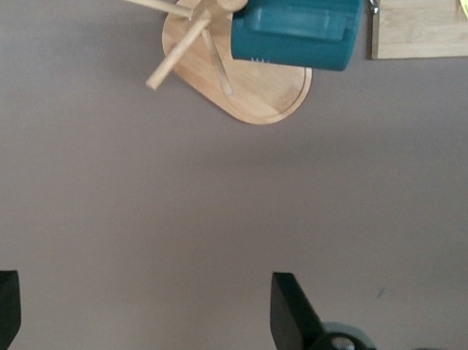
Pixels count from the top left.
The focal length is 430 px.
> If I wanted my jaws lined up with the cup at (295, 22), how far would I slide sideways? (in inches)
4.0 in to the right
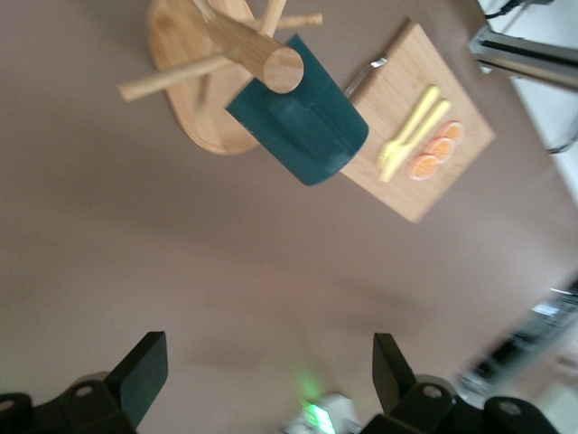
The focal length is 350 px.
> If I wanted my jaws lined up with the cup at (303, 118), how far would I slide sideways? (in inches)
0.7 in to the right
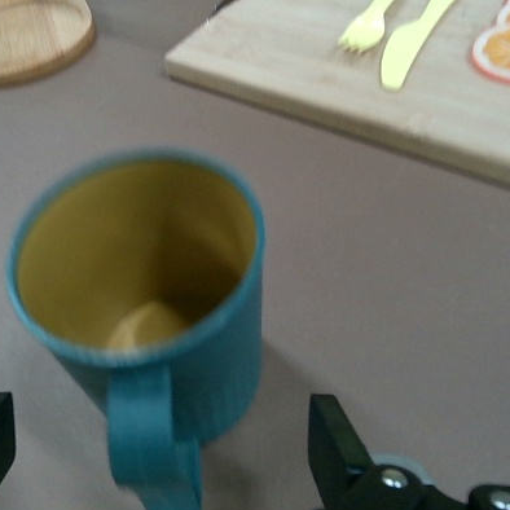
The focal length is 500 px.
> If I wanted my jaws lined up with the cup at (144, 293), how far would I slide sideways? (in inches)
0.5 in to the left
